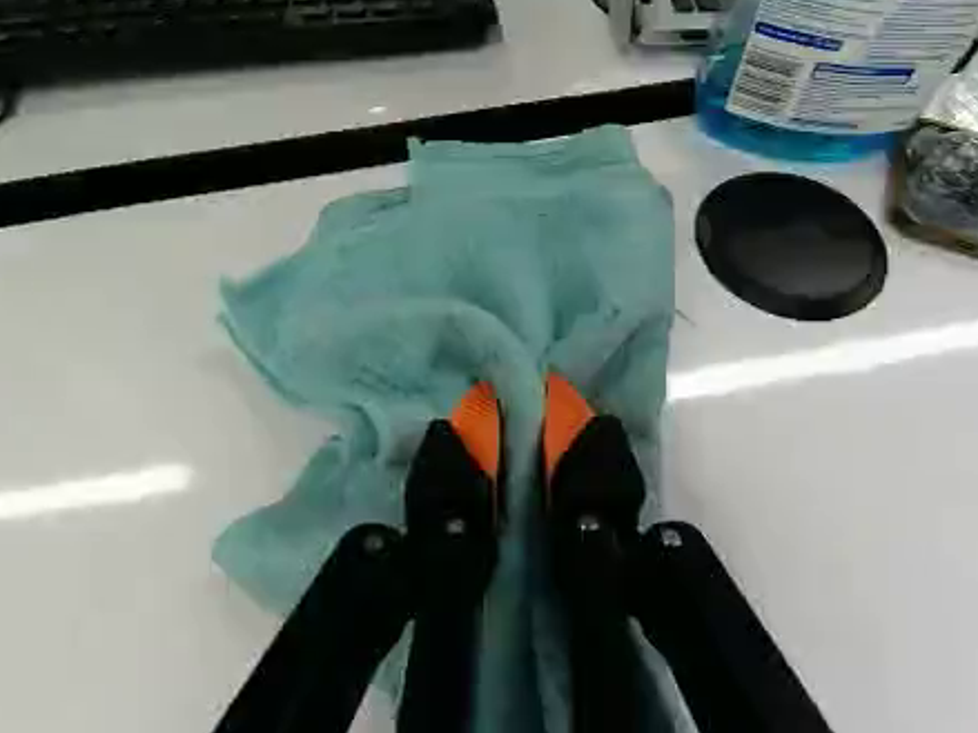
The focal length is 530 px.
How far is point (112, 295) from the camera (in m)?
0.246
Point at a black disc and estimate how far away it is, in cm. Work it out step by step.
Location: (791, 246)
Edge pixels: (696, 215), (886, 278)
Apparent size = √((886 − 696)² + (278 − 215)²) = 200 px
Real size ≈ 9.2 cm
Depth = focal length × real size ÷ apparent size = 530 × 9.2 ÷ 200 = 24.4 cm
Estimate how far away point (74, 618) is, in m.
0.178
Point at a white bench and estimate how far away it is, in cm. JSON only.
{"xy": [32, 651], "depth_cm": 17.3}
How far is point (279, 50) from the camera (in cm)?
31.9
